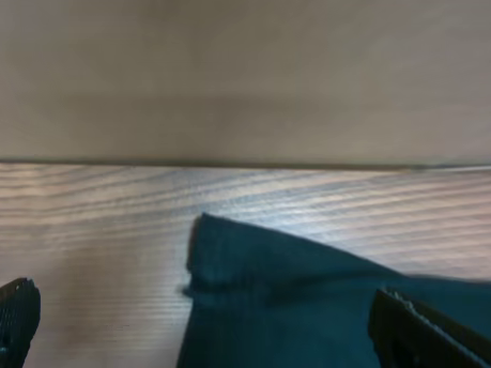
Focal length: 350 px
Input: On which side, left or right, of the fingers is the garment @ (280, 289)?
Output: right
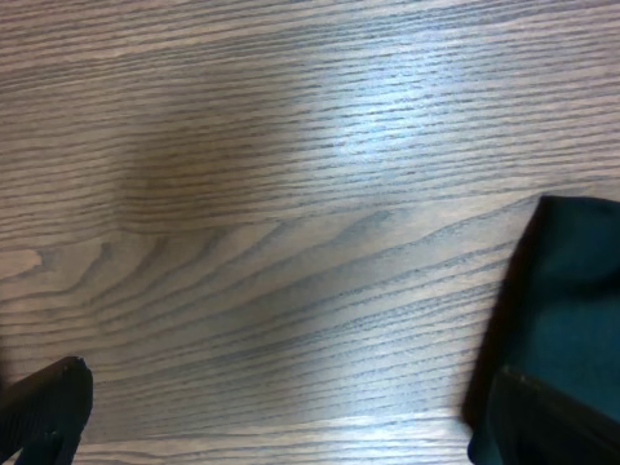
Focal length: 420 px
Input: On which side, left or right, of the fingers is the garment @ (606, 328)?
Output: right
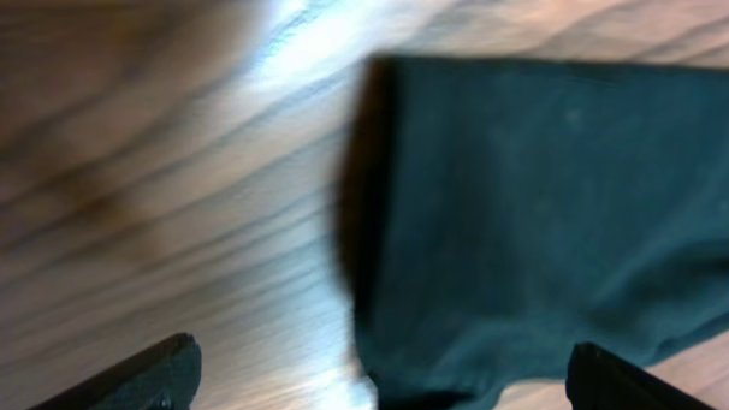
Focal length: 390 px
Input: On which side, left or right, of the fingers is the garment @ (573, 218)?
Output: right
